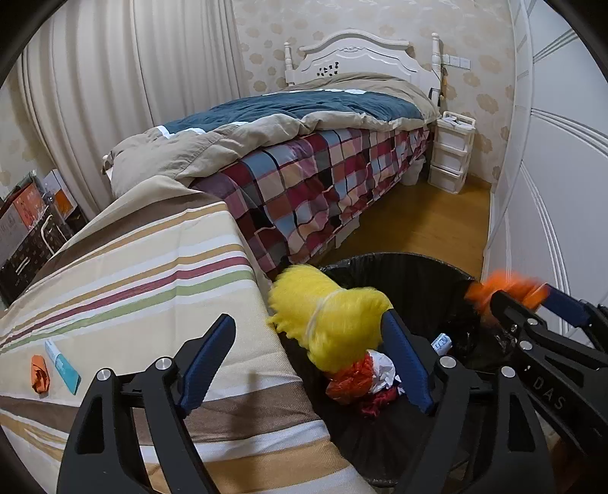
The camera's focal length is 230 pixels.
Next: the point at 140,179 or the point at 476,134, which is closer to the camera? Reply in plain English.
I'd say the point at 140,179.
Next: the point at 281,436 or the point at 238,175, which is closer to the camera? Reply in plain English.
I'd say the point at 281,436.
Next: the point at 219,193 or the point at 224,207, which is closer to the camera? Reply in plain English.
I'd say the point at 224,207.
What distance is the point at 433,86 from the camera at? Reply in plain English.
Somewhere near 125.4 cm.
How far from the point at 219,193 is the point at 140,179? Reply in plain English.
Roughly 17.2 cm.
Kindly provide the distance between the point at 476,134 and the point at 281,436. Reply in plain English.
That's roughly 211.5 cm.
